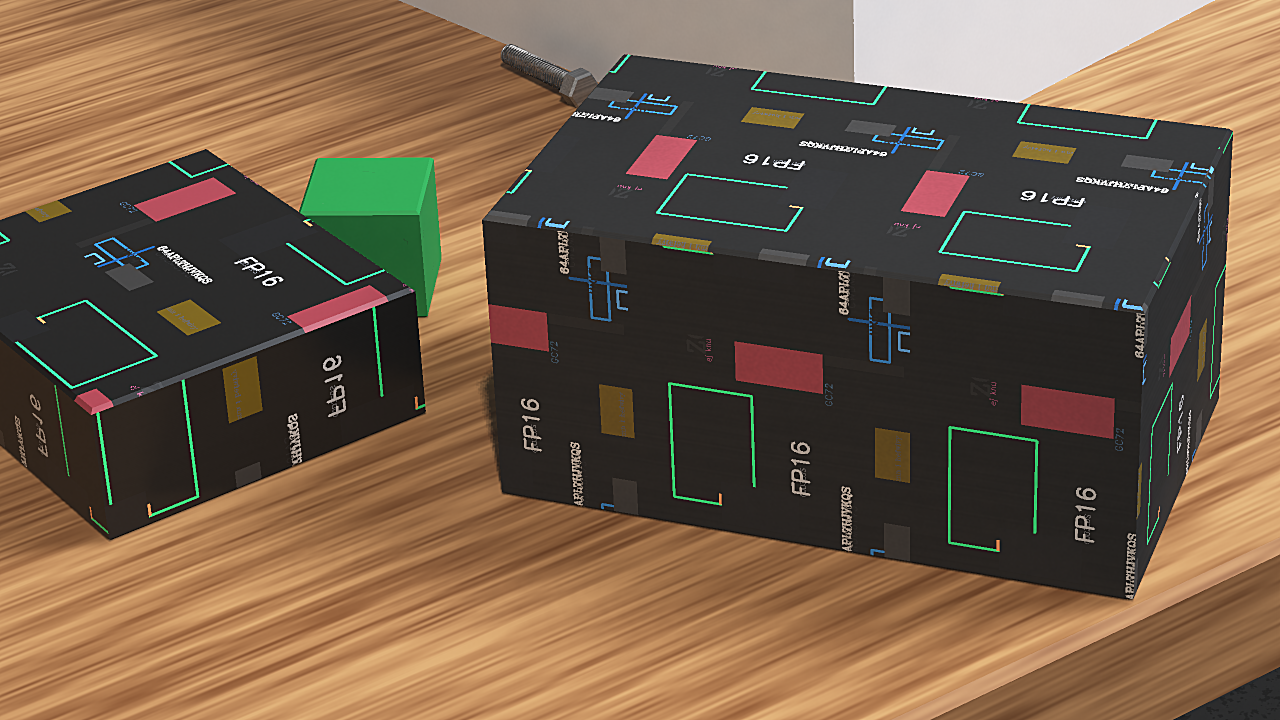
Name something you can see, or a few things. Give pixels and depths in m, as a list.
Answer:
- bolt [551, 74]: 0.781 m

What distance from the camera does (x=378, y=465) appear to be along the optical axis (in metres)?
0.646

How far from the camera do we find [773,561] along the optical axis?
2.008 feet

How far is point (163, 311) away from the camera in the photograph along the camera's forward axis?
0.643 m

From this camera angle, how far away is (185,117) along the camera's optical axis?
0.781 metres

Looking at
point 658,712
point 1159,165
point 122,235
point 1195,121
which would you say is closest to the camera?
point 658,712

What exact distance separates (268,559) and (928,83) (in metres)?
0.207

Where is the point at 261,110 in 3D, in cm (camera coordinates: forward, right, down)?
(78.3, -8.8, -5.8)

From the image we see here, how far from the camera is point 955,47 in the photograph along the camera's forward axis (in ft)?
2.448

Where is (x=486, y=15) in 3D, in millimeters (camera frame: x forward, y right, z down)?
(810, -37, -83)

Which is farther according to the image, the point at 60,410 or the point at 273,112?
the point at 273,112

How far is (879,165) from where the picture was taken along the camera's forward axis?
0.615m

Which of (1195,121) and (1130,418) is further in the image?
(1195,121)

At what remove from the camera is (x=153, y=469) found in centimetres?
62.6

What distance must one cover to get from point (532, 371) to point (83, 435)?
84 mm

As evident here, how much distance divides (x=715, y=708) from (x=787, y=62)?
207mm

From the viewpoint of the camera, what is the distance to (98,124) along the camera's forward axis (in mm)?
780

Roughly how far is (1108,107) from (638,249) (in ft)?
0.671
